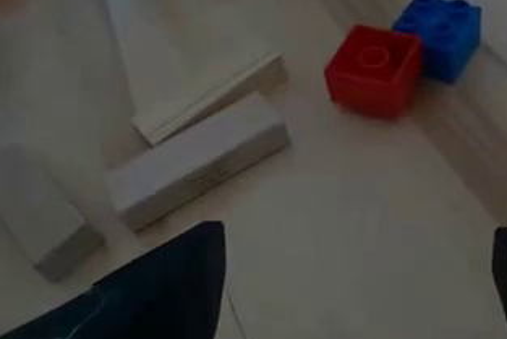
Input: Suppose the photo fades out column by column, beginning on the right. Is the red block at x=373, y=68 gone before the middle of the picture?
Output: yes
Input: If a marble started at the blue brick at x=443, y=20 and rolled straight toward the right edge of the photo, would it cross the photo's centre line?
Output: no
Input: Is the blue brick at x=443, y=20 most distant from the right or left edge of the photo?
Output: left
